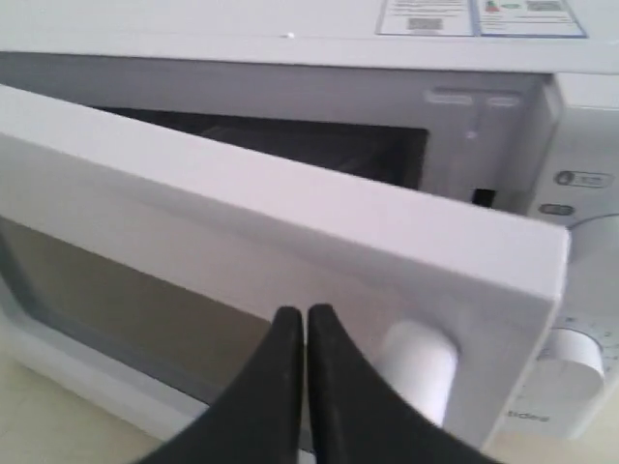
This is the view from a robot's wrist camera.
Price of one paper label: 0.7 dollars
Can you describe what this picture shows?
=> A white appliance, which looks like a microwave or small oven, stands with its door swung open on a pale surface, with dark gripper fingers in the foreground.
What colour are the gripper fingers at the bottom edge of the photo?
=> The gripper fingers are black.
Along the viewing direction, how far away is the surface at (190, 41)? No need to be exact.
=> ~237 millimetres
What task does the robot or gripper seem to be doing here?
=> It seems to be opening or closing the door of a white appliance.
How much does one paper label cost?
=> One paper label costs 0.7 dollars.
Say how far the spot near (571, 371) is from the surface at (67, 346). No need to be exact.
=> ~317 millimetres
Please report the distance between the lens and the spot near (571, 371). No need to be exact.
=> ~236 millimetres
